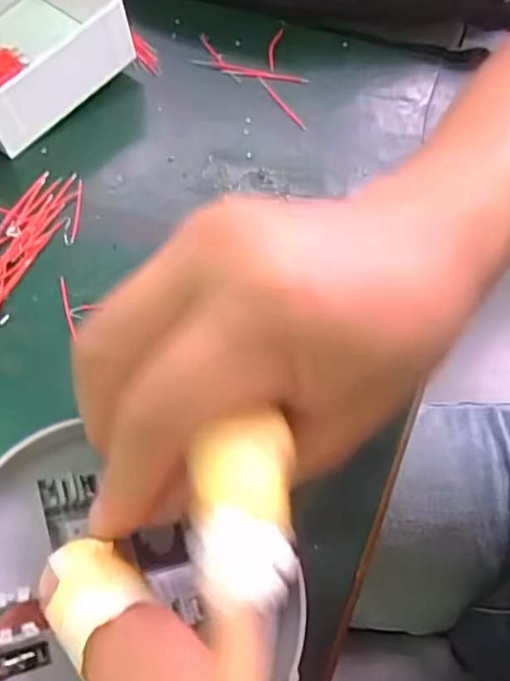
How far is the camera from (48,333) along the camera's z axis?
0.312 metres

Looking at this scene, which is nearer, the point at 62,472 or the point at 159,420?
the point at 159,420

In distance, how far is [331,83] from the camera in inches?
16.57

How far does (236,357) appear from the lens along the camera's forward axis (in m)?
0.136

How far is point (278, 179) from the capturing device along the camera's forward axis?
0.374 m

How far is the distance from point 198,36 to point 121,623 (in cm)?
41.9

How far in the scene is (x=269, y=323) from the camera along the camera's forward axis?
13.6 cm

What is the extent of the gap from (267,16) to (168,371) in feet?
1.291

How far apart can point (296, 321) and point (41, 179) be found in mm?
288

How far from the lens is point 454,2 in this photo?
0.439 m

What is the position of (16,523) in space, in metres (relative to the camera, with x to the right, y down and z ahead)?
(-0.070, 0.054, 0.169)

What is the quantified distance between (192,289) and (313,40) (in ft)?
1.173

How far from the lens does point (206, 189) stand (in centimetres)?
37.6

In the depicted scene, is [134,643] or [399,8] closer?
[134,643]

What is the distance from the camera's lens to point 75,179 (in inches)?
14.62

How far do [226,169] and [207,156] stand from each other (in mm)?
16

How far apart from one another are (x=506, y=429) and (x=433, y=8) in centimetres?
30.0

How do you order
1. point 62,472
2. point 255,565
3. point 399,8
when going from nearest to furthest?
point 255,565 → point 62,472 → point 399,8

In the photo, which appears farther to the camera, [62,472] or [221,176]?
[221,176]

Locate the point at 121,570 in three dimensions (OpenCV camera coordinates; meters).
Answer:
(-0.035, 0.060, 0.149)

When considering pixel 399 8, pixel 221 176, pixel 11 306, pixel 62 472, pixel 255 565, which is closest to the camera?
pixel 255 565

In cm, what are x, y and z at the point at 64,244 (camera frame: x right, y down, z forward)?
(-11.0, -5.4, 34.7)

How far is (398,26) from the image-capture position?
0.440 m
